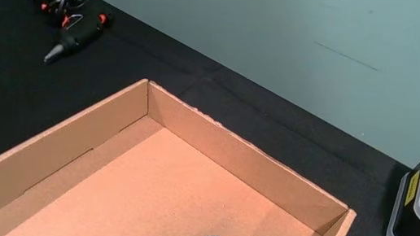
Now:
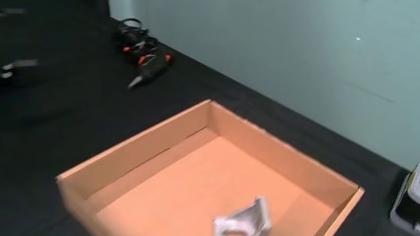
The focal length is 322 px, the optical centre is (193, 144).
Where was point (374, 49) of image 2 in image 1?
[359, 8]
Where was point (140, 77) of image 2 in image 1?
[60, 46]
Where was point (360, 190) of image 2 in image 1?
[351, 214]
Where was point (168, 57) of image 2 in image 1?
[103, 17]
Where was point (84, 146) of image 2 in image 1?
out of view
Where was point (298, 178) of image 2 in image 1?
[267, 188]
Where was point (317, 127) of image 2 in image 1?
[292, 110]
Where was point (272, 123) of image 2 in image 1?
[235, 106]
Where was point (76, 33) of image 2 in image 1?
out of view
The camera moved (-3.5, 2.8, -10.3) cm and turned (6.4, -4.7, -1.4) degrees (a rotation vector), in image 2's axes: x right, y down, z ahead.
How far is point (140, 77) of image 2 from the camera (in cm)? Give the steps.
In image 1: (60, 46)
Lens distortion: small
With the camera's turn undone = (60, 46) rotated by (-6.4, 4.7, 1.4) degrees = (95, 84)
Shift in x = 95 - 140 = -45 px
Pixels from centre = 95 - 193 = -98 px
Depth = (focal length × move right - pixels from centre × move ahead) / shift = (322 × (-3.5) - (-98) × (-10.3)) / (-45) = (-1127 - 1009.4) / (-45) = -2136.4 / (-45) = 47.5 cm
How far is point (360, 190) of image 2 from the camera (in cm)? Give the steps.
In image 1: (351, 214)
Lens distortion: small
With the camera's turn undone = (351, 214) rotated by (-6.4, 4.7, 1.4) degrees = (389, 262)
Shift in y = 262 - 190 = 72 px
Pixels from centre = 262 - 144 = 118 px
Depth = (focal length × move down - pixels from centre × move ahead) / shift = (322 × 2.8 - 118 × (-10.3)) / 72 = (901.6 - (-1215.4)) / 72 = 2117 / 72 = 29.4 cm
